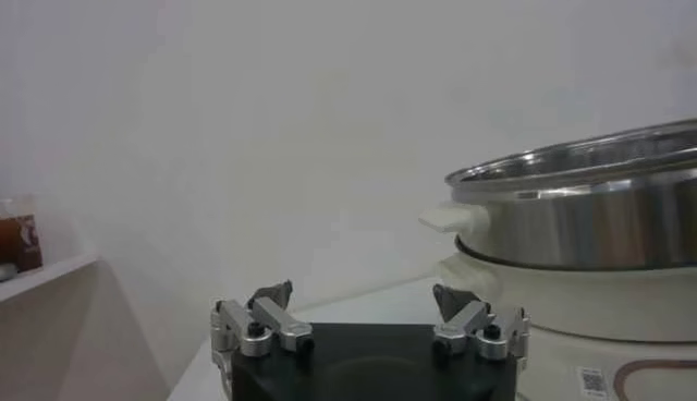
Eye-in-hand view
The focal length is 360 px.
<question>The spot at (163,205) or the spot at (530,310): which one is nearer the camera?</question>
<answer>The spot at (530,310).</answer>
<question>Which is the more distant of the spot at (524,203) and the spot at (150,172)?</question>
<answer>The spot at (150,172).</answer>
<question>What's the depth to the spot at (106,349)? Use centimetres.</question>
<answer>72.7 cm.</answer>
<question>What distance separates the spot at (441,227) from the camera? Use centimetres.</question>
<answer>32.4 cm.</answer>
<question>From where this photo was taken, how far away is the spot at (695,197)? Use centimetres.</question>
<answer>24.5 cm.</answer>
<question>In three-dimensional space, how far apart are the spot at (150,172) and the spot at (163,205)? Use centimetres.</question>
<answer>6.5 cm.</answer>
